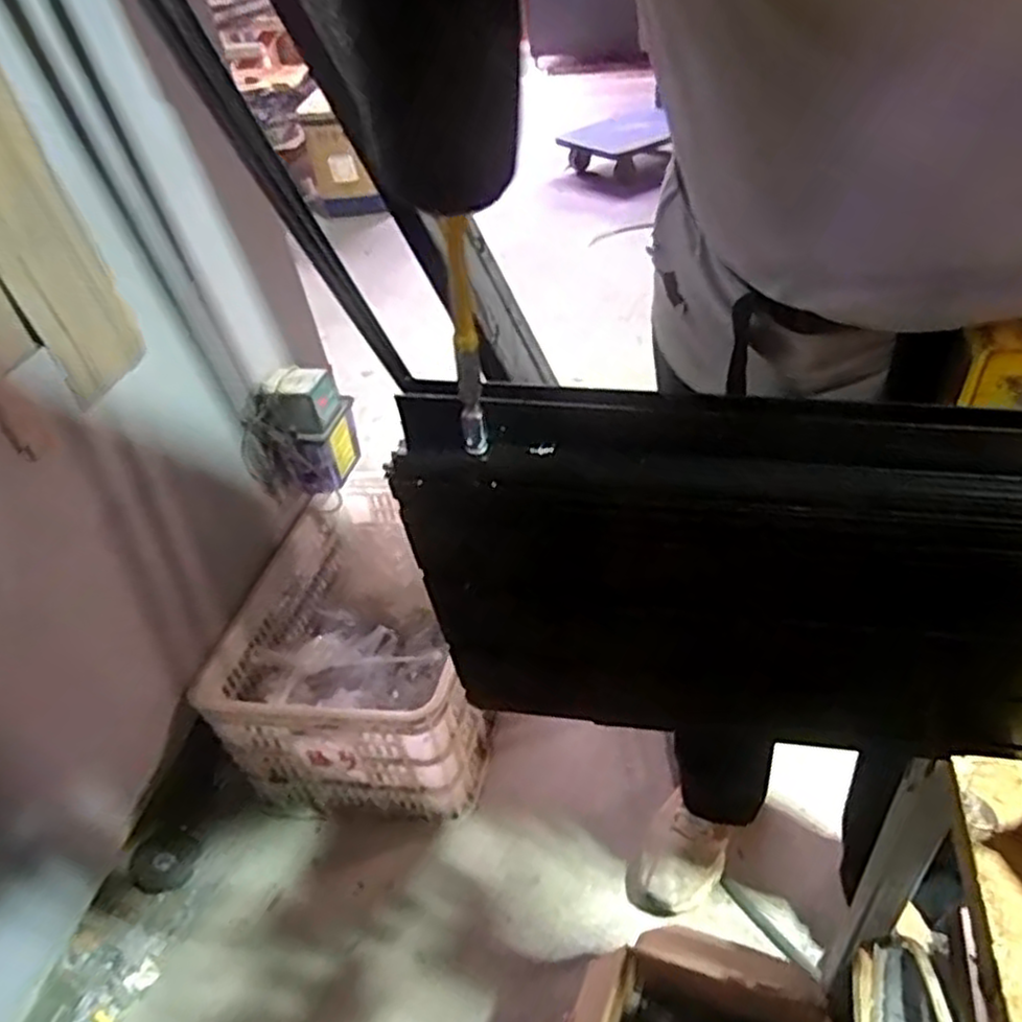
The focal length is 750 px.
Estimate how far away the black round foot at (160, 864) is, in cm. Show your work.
Edge pixels: (129, 859), (197, 859)
Physical span ≈ 10.3 cm
Span in pixels = 197 - 129 = 68 px
Distance from the camera = focal length × physical span / span in pixels = 750 × 10.3 / 68 = 113.6 cm
